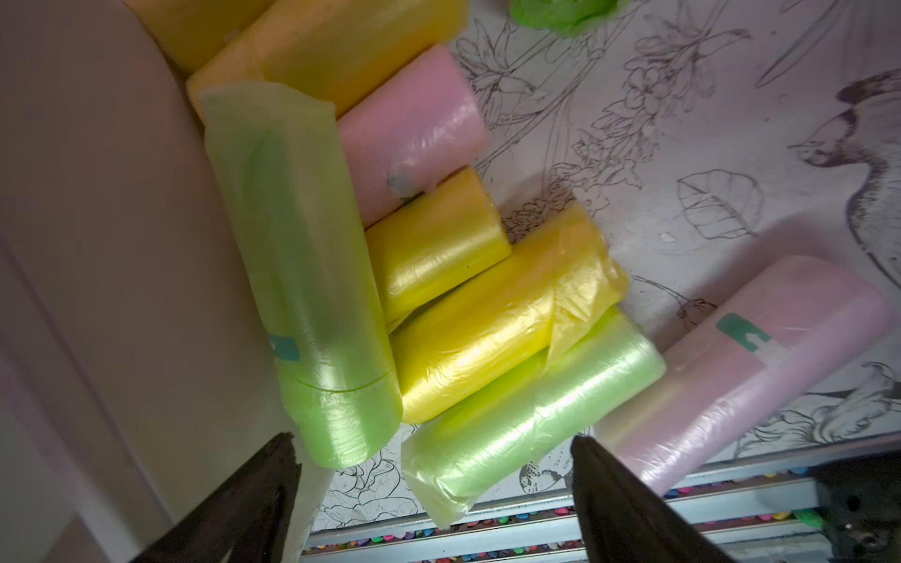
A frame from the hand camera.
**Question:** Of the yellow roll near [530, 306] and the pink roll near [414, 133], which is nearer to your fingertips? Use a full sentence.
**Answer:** Considering the yellow roll near [530, 306] and the pink roll near [414, 133], the one nearest the gripper tips turns out to be the yellow roll.

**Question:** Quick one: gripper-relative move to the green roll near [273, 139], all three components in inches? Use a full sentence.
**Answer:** The three-part move needed to put the fingertips on the green roll near [273, 139] is 2.1 inches to the left, 3.1 inches up and 2.1 inches forward.

